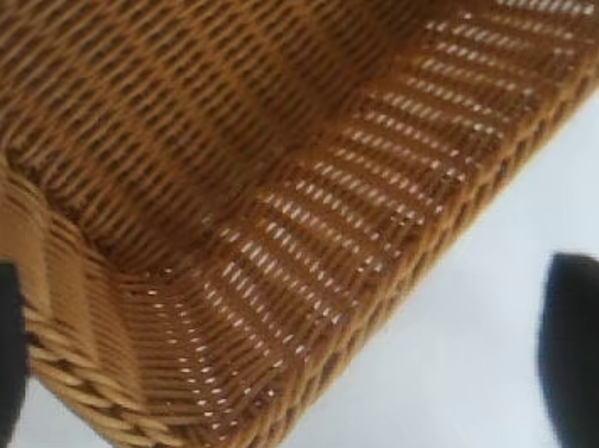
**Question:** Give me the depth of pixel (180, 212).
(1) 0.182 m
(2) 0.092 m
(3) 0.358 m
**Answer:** 3

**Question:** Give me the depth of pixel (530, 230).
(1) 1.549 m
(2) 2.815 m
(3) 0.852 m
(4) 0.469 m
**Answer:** 4

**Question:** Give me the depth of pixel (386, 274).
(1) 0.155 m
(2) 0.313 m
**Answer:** 2

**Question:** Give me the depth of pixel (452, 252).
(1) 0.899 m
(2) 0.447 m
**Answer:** 2

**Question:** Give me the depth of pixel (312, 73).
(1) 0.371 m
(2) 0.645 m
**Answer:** 1

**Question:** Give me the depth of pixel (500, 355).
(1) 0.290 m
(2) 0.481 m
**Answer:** 2

